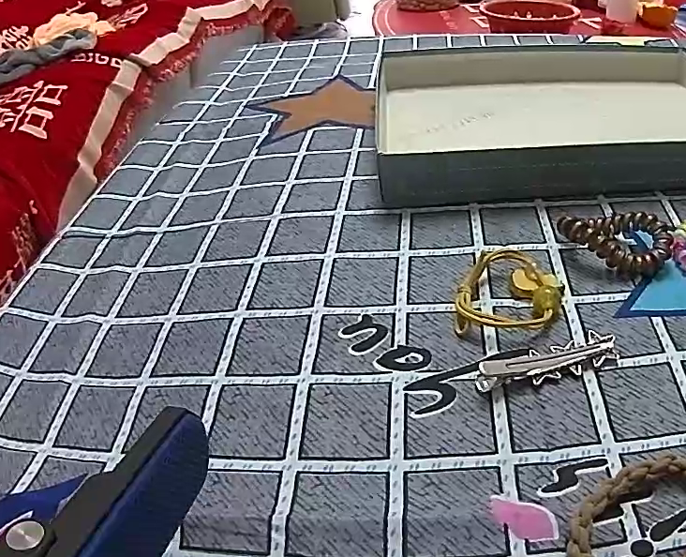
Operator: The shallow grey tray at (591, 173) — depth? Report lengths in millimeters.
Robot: 308 millimeters
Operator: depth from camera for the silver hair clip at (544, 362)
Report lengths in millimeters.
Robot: 217 millimeters
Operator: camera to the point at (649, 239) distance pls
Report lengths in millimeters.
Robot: 281 millimeters
